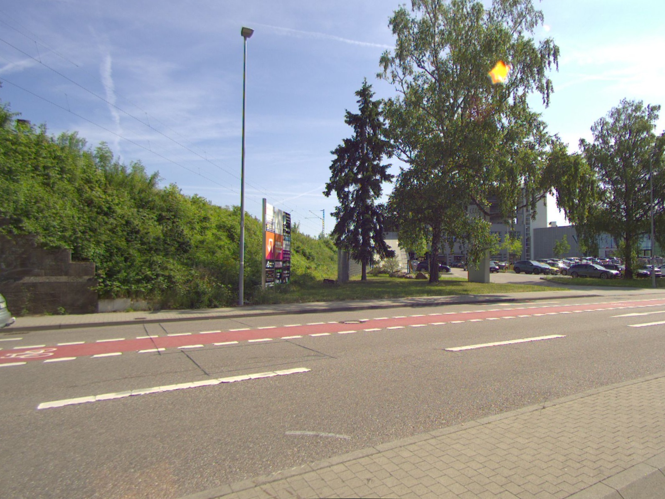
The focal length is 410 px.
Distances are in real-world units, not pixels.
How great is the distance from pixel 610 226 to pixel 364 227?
2216 centimetres

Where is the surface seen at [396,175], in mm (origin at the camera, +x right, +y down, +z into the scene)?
(4038, -4445, 25371)

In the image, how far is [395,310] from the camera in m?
14.0

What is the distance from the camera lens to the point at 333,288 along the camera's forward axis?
20.6m

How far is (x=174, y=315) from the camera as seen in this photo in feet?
42.5

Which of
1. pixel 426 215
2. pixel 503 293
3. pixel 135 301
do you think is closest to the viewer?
pixel 135 301

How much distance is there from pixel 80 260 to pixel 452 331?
11.9 m

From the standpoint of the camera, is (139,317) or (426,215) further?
(426,215)

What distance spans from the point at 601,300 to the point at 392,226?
15.4 meters

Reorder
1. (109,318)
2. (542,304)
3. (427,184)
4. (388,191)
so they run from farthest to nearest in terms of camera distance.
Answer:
(388,191), (427,184), (542,304), (109,318)

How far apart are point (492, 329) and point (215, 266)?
532 inches

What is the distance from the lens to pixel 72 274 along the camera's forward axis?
44.6 feet

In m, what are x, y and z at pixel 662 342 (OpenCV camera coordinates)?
(6.14, 1.67, 7.25)

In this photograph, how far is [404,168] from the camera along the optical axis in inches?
995

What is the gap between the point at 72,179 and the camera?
58.6ft

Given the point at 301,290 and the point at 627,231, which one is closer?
the point at 301,290

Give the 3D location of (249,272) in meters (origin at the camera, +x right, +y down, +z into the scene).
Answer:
(-4.39, 1.16, 22.16)

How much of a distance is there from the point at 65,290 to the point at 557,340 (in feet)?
46.0

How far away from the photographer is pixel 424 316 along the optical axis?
1202 centimetres

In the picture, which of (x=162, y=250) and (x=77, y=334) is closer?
(x=77, y=334)

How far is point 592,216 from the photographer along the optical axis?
35.1m

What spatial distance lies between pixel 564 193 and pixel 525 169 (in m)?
3.60

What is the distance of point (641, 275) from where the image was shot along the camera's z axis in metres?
34.4
